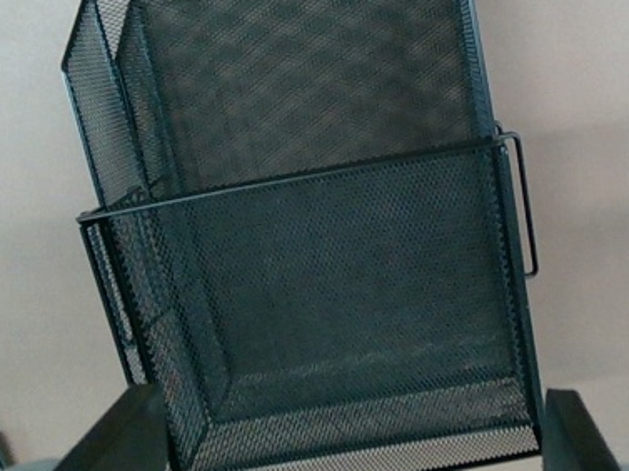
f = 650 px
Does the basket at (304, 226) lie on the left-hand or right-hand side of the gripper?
left
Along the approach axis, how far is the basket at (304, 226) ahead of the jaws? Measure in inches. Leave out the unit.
14.2
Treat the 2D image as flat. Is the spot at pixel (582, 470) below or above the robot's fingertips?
below
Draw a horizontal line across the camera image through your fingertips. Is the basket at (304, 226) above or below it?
above
